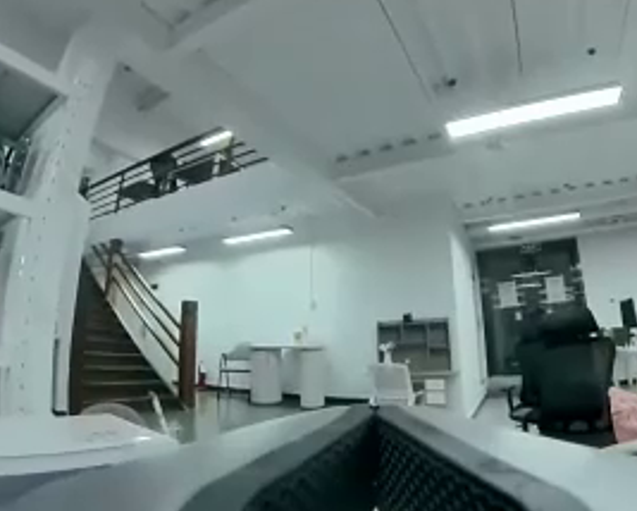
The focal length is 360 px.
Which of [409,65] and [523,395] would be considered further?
[523,395]

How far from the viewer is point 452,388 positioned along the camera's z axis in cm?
368.2

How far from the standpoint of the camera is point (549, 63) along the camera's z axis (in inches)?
78.68

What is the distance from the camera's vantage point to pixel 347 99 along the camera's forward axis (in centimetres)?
263.2

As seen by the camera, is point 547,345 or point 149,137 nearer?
point 547,345

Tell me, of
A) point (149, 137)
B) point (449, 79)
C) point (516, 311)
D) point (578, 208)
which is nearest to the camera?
point (449, 79)

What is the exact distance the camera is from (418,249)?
4.246 m

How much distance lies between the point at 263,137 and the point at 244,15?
45.08 inches

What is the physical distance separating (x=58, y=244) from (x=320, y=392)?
11.655 ft

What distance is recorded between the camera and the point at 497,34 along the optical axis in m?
1.841

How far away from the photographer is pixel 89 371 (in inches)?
131.14

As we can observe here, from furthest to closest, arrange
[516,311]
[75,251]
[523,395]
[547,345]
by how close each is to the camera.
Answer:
[516,311] > [75,251] > [523,395] > [547,345]

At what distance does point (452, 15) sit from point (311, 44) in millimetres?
896

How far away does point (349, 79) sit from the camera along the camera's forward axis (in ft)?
7.926

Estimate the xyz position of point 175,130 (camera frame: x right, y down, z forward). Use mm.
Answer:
(-2294, -1944, 5412)

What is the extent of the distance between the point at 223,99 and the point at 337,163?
1.478 metres

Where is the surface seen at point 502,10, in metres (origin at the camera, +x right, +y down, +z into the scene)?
(1.038, -1.433, 1.664)

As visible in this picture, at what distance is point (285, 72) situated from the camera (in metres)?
2.371

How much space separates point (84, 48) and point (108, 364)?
328.4 centimetres

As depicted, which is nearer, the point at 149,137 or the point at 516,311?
the point at 516,311

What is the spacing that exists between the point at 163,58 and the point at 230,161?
2.844 m

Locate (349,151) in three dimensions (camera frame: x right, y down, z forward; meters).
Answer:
(0.290, -1.013, 3.413)

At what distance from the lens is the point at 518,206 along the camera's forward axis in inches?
169.78
